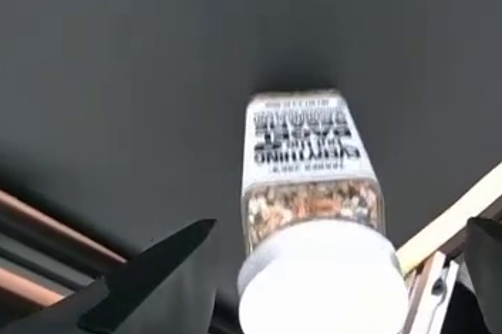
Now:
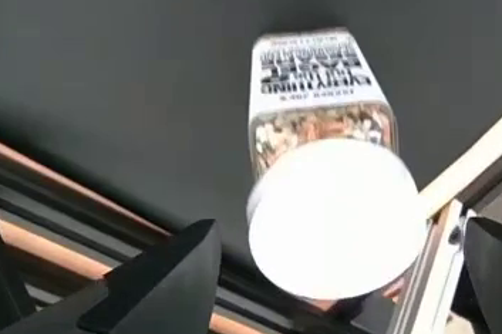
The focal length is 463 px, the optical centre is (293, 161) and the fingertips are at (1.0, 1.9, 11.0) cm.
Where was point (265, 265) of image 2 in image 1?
out of view
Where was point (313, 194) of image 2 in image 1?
[302, 272]
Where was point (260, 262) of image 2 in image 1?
[247, 333]
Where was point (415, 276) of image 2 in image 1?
[400, 328]
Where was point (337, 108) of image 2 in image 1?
[328, 184]
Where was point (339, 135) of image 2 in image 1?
[328, 213]
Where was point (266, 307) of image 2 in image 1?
out of view
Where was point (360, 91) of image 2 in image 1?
[349, 165]
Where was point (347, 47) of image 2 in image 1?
[338, 113]
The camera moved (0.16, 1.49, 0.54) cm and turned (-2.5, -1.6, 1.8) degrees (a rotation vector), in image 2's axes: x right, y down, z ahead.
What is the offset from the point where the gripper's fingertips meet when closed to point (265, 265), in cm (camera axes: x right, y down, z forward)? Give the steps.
In image 1: out of view, so can't triangulate
Estimated depth ~ 12.0 cm
Right of the camera = (x - centre x) * depth / focal length = (265 - 293) * 12.0 / 463 = -0.7 cm
Down from the camera = (y - centre y) * depth / focal length = (265 - 161) * 12.0 / 463 = 2.7 cm
From the fingertips = (right, down, depth) - fingertips = (-0.7, 2.7, 12.0) - (1.0, 1.9, 11.0) = (-1.7, 0.8, 1.0) cm
Between the fingers? maybe
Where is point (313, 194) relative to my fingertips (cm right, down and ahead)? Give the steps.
In image 1: (302, 272)
Lens distortion: small
With the camera's turn undone = (302, 272) rotated by (2.5, 1.6, -1.8) degrees = (318, 250)
Parallax in y = 250 - 194 = 56 px
Pixels from centre = 250 - 161 = 89 px
Depth = (focal length * move down - pixels from centre * move ahead) / parallax = (463 * 1.49 - 89 * 0.54) / 56 = (689.87 - 48.06) / 56 = 641.81 / 56 = 11.5 cm
Right of the camera = (x - centre x) * depth / focal length = (313 - 293) * 11.5 / 463 = 0.5 cm
Down from the camera = (y - centre y) * depth / focal length = (194 - 161) * 11.5 / 463 = 0.8 cm
From the fingertips = (right, down, depth) - fingertips = (0.5, 0.8, 11.5) - (1.0, 1.9, 11.0) = (-0.5, -1.1, 0.5) cm
Between the fingers? maybe
